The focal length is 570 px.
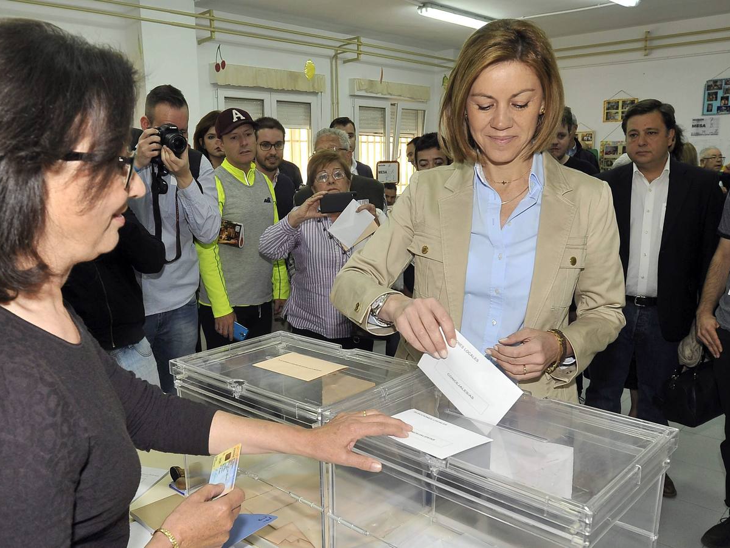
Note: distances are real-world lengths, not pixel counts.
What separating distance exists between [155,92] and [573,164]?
264cm

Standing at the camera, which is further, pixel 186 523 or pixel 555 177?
pixel 555 177

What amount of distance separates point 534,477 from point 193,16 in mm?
6852

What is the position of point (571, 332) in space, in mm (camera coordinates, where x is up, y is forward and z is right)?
(-129, 1267, 461)

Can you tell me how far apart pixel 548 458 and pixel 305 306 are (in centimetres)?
218

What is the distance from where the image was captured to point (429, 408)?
3.72 feet

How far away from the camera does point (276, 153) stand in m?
4.10

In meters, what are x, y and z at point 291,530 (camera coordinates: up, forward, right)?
(-0.52, 1.15, -0.15)

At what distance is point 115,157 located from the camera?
0.76 metres

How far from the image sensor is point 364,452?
998 millimetres

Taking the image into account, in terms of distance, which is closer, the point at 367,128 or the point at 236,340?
the point at 236,340

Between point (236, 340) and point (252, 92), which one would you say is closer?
point (236, 340)

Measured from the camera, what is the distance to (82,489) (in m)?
0.77

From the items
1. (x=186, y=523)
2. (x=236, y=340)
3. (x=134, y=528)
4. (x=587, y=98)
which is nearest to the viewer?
(x=186, y=523)

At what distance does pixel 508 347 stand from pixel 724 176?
14.5ft

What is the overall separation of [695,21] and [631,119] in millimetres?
6743

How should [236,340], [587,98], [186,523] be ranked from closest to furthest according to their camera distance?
[186,523], [236,340], [587,98]

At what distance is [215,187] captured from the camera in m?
2.87

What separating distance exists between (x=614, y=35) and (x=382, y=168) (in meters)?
6.15

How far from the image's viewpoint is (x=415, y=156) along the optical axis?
13.0ft

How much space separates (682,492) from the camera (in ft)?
9.68

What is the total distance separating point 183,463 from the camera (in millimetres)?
1549

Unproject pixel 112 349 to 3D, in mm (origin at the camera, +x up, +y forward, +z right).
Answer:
(-255, 1935, -858)
